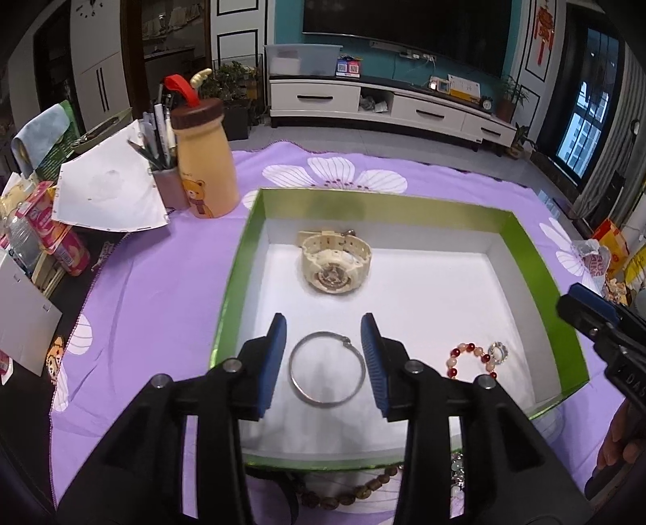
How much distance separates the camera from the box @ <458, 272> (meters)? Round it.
0.25 meters
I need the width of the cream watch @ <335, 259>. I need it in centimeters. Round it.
6 centimeters
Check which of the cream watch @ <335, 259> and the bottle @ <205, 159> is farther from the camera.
the bottle
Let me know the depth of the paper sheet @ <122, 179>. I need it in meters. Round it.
0.24 meters
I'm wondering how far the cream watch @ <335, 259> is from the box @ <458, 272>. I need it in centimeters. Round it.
15 centimeters
